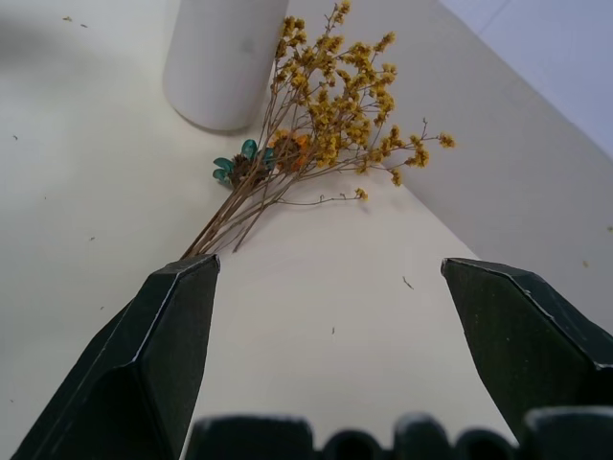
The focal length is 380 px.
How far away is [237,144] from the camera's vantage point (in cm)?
32.7

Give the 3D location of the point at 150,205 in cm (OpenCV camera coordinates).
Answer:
(-10.5, -1.7, 26.5)

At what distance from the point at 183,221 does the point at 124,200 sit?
0.04 m

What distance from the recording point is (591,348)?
59 mm

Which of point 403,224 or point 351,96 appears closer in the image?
point 351,96

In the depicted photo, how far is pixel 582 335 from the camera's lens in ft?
0.20

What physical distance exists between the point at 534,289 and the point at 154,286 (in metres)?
0.07

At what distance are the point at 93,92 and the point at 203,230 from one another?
145mm

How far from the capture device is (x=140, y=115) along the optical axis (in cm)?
30.1

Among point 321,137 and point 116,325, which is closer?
point 116,325

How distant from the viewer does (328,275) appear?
30.3 centimetres

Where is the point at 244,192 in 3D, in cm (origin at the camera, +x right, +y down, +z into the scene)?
(-4.2, -2.8, 28.5)

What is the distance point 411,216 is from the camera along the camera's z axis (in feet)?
1.30

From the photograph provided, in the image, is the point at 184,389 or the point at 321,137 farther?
the point at 321,137

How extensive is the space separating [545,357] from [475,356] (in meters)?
0.02

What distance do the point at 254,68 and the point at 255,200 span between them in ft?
0.33

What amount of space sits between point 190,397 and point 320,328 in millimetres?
204

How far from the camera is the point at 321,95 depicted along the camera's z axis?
11.90 inches

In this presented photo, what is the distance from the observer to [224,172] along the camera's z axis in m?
0.29

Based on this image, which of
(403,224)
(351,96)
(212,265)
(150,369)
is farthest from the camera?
(403,224)

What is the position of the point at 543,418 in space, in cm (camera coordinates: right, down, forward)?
(3.2, 2.5, 5.0)

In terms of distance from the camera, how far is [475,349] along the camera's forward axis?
0.288 feet

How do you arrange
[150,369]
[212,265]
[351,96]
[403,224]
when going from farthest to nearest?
[403,224], [351,96], [212,265], [150,369]
